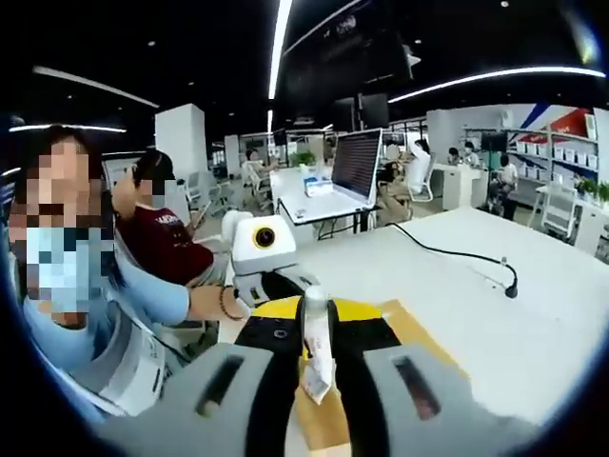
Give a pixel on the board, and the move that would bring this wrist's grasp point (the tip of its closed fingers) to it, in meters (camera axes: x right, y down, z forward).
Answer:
[409,328], offset (0.141, 0.130, 0.125)

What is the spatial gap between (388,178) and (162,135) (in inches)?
199.57

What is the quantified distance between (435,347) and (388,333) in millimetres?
246

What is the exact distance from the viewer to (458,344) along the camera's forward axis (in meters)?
0.21

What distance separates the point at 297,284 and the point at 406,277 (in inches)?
13.39

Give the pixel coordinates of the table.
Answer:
(476, 305)

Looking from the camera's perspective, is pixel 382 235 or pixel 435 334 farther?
pixel 382 235

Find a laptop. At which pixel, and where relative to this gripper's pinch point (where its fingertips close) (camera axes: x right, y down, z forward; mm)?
[347, 176], offset (121, -191, 630)

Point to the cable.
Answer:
(463, 254)

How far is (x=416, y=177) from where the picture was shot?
2299mm

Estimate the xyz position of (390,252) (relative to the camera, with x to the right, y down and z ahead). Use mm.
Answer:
(229, 121, 557)

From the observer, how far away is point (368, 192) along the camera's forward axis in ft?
2.01

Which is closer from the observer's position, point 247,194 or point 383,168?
point 383,168

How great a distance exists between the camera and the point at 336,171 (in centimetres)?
87.0

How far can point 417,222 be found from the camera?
763 mm

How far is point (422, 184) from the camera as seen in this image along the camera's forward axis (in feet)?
7.45

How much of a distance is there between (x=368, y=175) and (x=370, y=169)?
1.9cm

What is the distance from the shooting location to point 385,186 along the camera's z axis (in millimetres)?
2536

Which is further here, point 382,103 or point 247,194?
point 247,194

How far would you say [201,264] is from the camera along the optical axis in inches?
32.15

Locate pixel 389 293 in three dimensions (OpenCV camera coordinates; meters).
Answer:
(0.164, 0.175, 0.385)
